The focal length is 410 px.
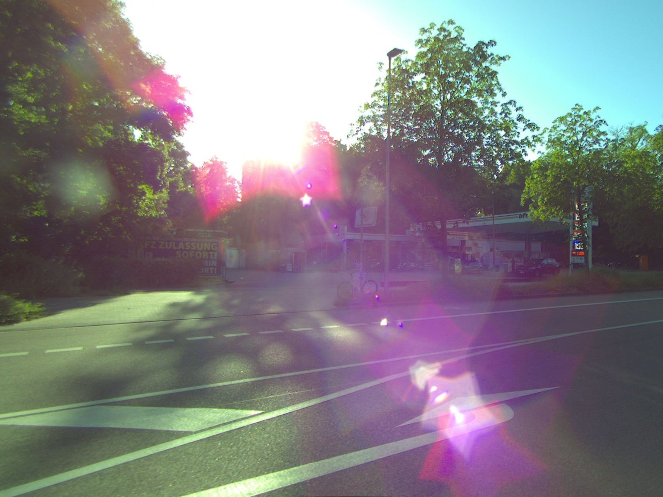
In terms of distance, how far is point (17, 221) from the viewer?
16.6 metres

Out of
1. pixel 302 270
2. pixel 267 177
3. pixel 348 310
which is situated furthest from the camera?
pixel 267 177

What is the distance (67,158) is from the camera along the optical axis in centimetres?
2103

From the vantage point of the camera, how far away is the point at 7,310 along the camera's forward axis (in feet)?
32.4

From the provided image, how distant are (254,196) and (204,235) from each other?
3000cm

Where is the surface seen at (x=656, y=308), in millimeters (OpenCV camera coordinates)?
(9318, 1659, 11215)

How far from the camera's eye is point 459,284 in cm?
1565

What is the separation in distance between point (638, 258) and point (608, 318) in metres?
59.3

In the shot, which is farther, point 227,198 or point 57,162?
point 227,198

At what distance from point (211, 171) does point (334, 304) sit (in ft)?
143

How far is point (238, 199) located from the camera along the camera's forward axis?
57.2 meters

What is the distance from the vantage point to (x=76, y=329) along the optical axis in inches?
339

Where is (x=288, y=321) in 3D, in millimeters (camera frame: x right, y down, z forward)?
(-987, 1629, 9560)

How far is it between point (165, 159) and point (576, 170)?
20.6m

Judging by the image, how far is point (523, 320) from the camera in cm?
927

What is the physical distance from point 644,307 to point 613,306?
2.53 feet

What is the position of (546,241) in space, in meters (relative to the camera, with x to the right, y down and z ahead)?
(41.13, -1.36, 75.96)

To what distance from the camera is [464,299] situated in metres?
14.7

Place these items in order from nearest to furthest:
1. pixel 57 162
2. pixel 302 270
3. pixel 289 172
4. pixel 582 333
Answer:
1. pixel 582 333
2. pixel 57 162
3. pixel 302 270
4. pixel 289 172

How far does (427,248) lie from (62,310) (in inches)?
2191

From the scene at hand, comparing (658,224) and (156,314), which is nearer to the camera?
(156,314)

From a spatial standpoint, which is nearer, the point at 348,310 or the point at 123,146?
the point at 348,310

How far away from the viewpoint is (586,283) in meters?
19.8
